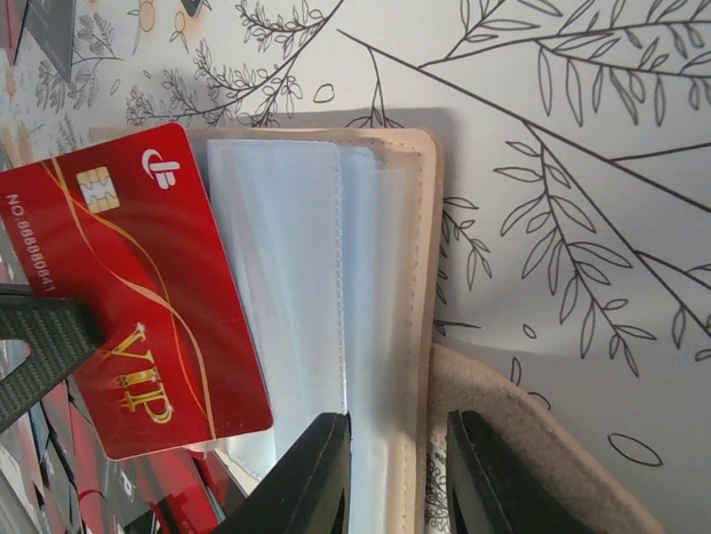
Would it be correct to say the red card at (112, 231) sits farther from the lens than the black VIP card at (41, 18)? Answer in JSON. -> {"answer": "no"}
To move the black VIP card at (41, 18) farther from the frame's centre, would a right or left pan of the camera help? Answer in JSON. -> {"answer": "right"}
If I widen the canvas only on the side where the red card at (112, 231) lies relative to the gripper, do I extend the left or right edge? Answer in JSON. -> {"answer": "left"}
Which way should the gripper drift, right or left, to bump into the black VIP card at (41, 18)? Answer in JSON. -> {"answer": "left"}
